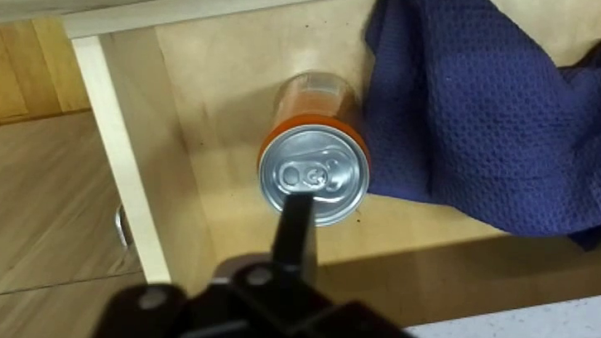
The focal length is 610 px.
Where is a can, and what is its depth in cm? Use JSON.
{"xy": [313, 151], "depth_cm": 30.1}
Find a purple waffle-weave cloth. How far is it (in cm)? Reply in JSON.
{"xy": [530, 142], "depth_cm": 34.7}
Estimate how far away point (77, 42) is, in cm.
28.1
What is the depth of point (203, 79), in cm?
38.5
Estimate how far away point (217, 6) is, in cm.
26.7
